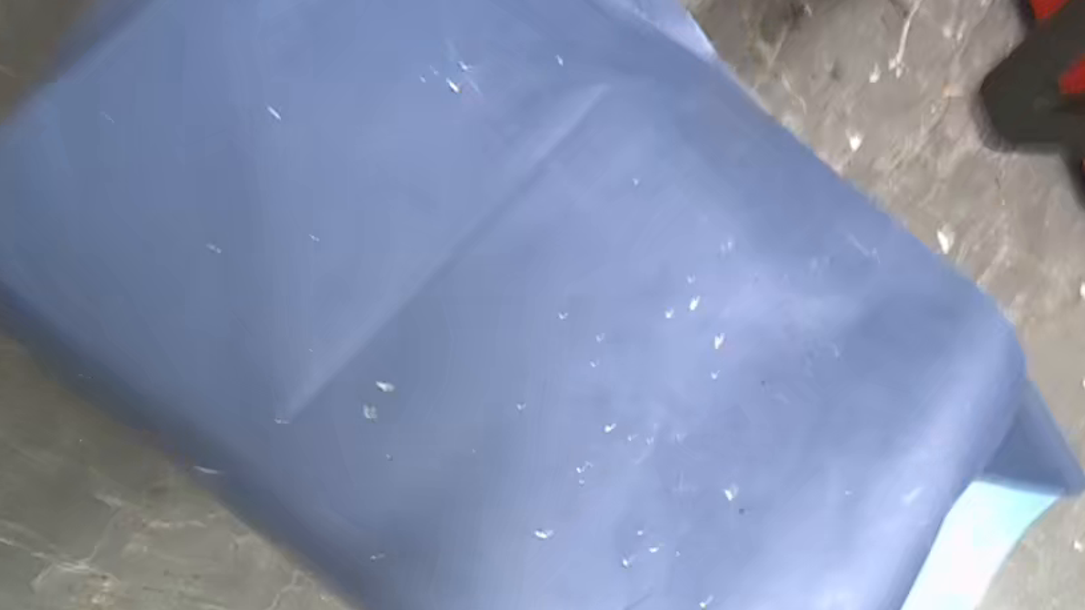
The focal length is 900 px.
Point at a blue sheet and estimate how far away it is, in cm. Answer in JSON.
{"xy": [393, 212], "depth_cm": 18.0}
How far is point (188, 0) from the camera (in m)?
0.176
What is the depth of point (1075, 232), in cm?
33.5
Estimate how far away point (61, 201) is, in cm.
16.5
